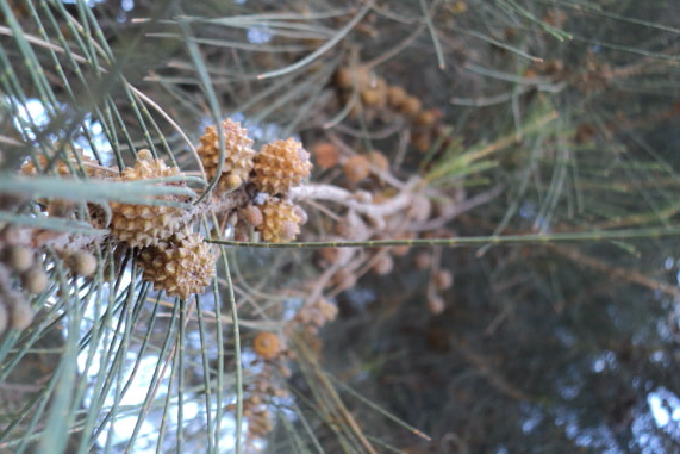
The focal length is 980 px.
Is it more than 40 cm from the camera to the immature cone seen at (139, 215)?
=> nope
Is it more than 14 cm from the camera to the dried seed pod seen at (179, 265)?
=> yep
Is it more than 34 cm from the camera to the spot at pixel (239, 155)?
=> nope
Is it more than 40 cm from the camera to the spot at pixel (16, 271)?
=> nope
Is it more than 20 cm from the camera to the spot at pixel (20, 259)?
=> nope
